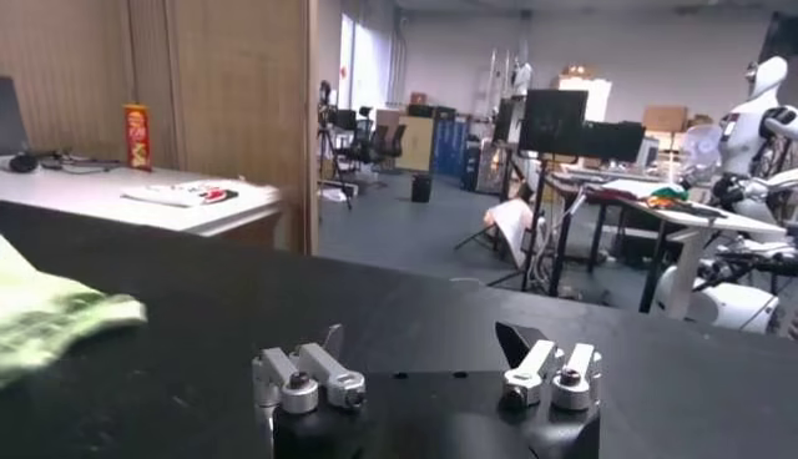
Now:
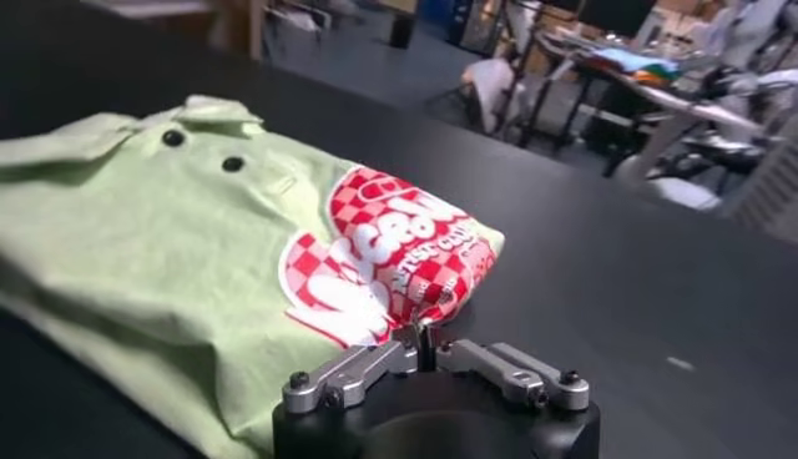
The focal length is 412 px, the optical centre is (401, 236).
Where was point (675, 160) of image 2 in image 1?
[715, 268]
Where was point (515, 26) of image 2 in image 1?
[523, 170]
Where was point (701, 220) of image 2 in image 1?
[760, 343]
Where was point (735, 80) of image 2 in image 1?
[744, 185]
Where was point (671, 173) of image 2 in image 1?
[717, 281]
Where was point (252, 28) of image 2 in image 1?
[311, 221]
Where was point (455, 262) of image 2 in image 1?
hidden
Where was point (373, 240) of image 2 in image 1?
hidden
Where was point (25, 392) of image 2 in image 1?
out of view
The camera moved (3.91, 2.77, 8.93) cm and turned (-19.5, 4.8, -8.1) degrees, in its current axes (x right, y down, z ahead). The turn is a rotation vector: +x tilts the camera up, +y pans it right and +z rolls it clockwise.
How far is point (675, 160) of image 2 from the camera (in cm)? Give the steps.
In image 1: (715, 268)
Lens distortion: small
Without the rotation = (715, 268) rotated by (19.5, -4.8, 8.1) degrees = (670, 168)
Disparity in y = 168 − 160 = 8 px, too small to triangulate
Depth by eye ≈ 168.2 cm
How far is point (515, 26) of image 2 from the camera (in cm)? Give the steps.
In image 1: (523, 170)
Lens distortion: small
Without the rotation = (523, 170) rotated by (19.5, -4.8, 8.1) degrees = (517, 34)
Disparity in y = 34 − 26 = 8 px, too small to triangulate
Depth by eye ≈ 323.6 cm
